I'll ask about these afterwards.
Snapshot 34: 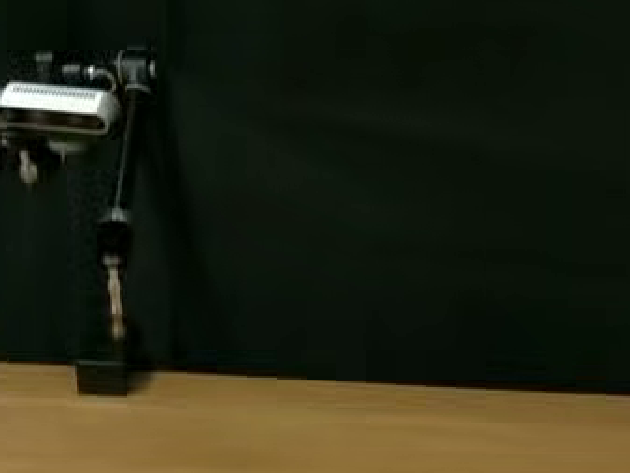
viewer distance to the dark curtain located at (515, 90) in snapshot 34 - 68.2 centimetres
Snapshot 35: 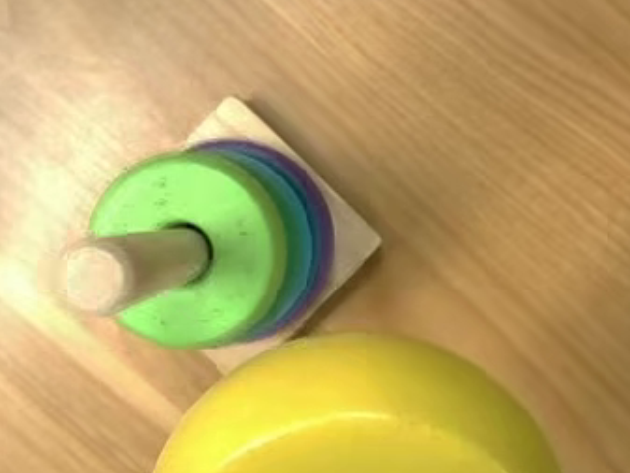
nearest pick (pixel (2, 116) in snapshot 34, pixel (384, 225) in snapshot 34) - pixel (2, 116) in snapshot 34
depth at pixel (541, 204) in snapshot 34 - 71.2 centimetres
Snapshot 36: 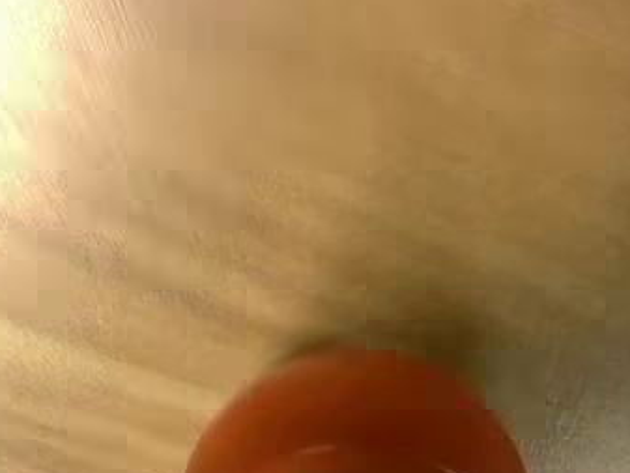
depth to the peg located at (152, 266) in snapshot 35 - 14.1 centimetres
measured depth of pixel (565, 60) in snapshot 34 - 66.8 centimetres
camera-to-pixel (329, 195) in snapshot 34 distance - 73.7 centimetres
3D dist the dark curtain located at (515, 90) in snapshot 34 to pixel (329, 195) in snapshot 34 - 20.6 centimetres
